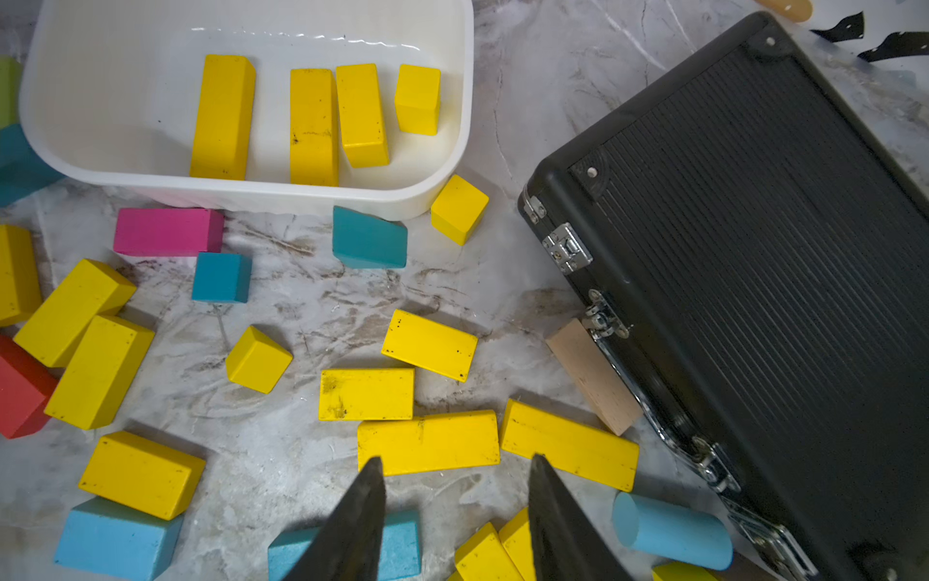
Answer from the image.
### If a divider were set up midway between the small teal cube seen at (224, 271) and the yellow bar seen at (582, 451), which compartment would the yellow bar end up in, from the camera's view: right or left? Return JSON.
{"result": "right"}

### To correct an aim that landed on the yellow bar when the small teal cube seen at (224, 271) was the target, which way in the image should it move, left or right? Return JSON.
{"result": "left"}

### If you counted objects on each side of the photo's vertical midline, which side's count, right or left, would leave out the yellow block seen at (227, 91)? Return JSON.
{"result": "right"}

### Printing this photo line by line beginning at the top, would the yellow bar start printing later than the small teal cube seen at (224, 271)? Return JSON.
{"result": "yes"}

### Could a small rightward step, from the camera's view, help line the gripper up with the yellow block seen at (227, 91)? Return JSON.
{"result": "no"}

